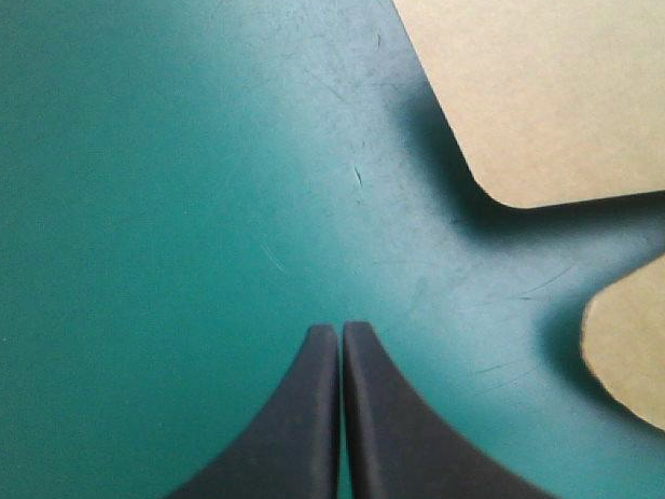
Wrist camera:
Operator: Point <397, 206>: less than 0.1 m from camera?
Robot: Nope
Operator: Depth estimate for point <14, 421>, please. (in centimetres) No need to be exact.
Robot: 25 cm
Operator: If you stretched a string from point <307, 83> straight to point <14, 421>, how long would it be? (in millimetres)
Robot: 209 mm
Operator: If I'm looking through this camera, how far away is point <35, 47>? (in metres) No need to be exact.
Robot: 0.29 m
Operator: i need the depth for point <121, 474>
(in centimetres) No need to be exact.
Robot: 24 cm
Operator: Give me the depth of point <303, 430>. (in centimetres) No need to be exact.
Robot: 8 cm
